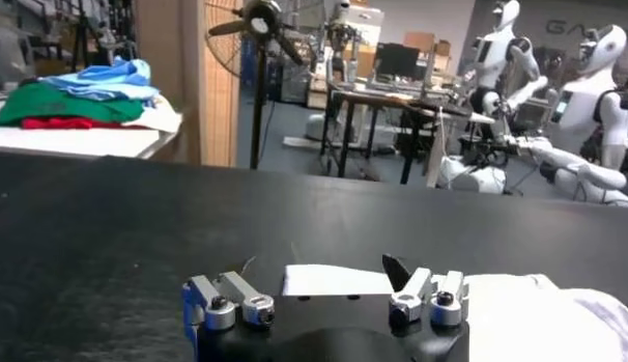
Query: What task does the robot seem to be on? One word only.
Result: Folding
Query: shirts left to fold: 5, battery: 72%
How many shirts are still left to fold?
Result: There are 5 shirts left to fold.
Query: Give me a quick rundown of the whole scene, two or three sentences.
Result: A gripper is over a black tabletop with white fabric on it, and a pile of colored cloth sits on a white surface at the left. Behind that is a cluttered lab with a standing fan and a desk. White humanoid robots are on the right.
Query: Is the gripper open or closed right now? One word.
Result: Open
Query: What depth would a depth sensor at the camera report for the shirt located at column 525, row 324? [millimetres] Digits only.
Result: 296
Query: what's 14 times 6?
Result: 14 times 6 is 84.
